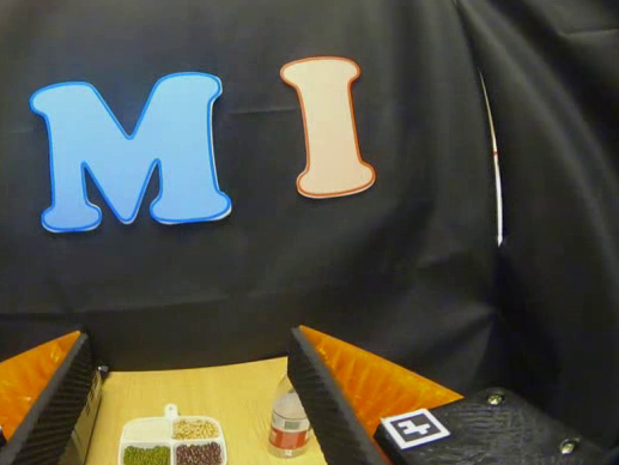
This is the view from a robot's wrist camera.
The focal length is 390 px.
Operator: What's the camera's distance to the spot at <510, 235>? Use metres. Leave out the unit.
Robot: 1.02
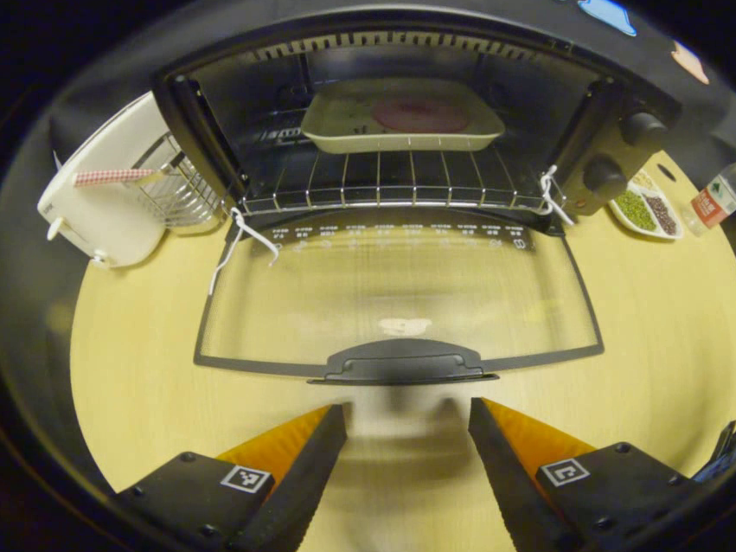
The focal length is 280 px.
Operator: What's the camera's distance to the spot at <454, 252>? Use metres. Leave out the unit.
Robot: 0.22
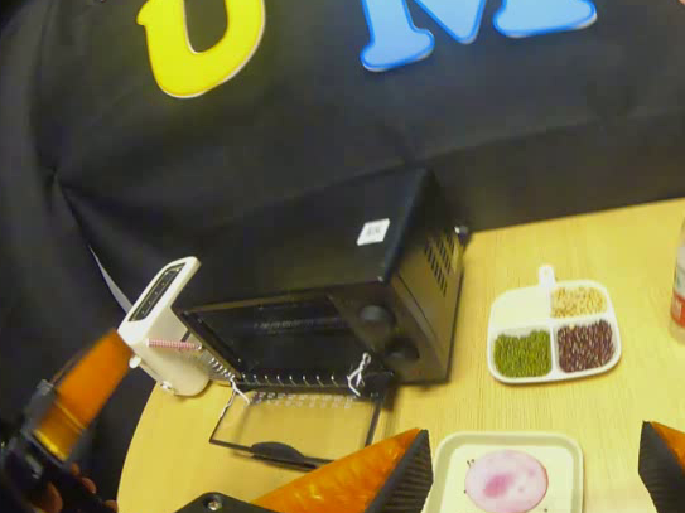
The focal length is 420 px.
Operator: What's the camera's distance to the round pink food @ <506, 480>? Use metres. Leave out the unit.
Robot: 0.30
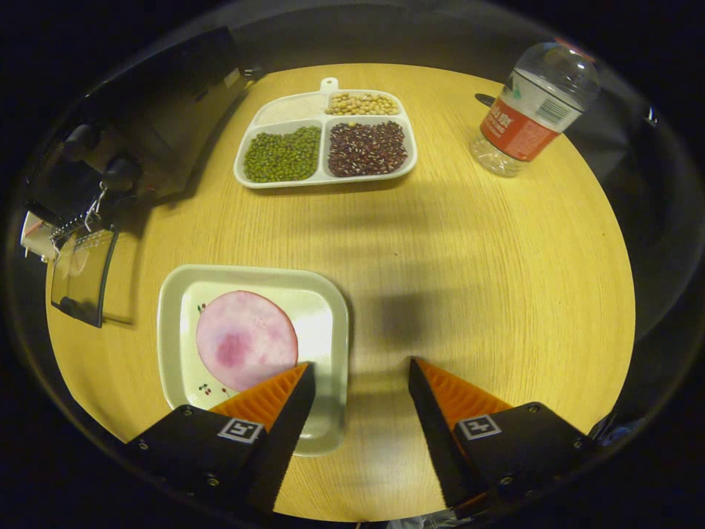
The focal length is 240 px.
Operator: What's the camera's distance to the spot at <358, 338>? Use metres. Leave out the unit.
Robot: 0.15
